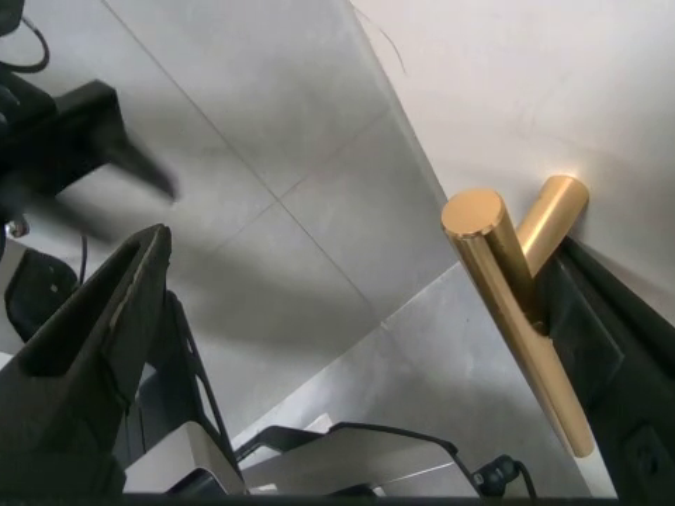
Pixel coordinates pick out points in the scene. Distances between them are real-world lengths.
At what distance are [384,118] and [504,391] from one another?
18.75 inches

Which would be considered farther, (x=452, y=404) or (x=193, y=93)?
(x=452, y=404)

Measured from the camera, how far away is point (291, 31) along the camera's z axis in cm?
52.7

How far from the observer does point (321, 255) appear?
2.455 ft

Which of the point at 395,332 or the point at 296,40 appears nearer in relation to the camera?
the point at 296,40

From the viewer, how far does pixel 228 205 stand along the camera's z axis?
0.633 m

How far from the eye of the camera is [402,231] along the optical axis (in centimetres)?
77.7

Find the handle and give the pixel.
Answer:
[525, 316]

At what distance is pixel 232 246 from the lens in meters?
0.678

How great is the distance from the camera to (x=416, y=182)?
28.59 inches

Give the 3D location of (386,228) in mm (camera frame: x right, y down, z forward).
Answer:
(79, -40, 759)

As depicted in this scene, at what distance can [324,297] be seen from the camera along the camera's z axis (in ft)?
2.668

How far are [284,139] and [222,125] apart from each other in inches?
3.28

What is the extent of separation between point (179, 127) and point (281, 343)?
0.455m

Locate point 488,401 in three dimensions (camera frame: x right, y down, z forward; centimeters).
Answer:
(24.7, 24.4, 76.6)

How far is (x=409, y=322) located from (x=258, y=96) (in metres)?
0.540

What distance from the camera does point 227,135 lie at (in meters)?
0.566

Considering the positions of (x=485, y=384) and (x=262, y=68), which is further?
(x=485, y=384)
